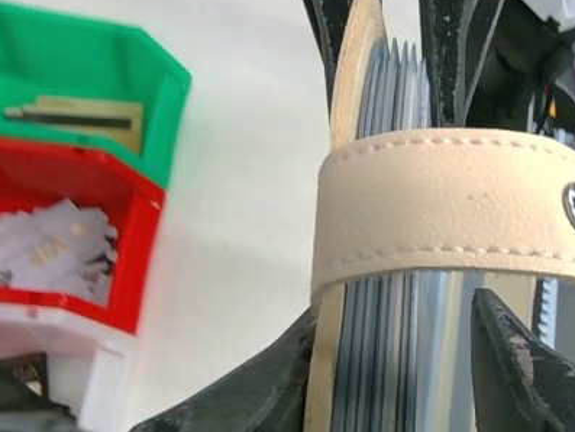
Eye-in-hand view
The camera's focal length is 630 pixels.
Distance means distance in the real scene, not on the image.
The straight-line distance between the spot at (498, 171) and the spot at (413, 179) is 0.012 meters.
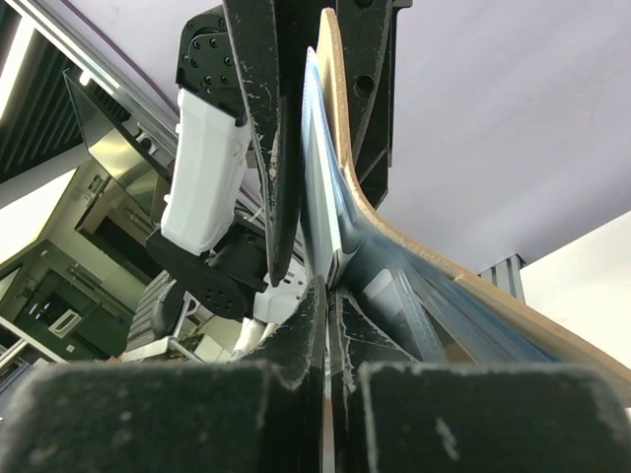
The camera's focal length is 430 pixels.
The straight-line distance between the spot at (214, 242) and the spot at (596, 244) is 0.516 meters.
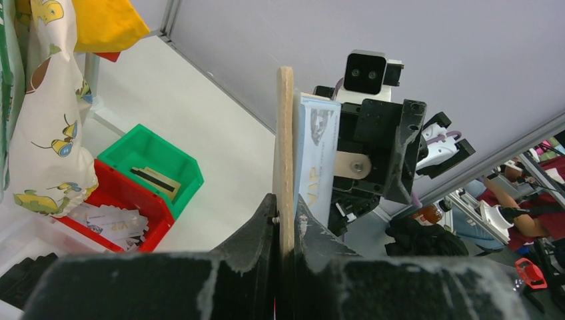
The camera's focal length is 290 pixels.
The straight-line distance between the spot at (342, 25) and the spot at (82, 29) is 0.602 meters.
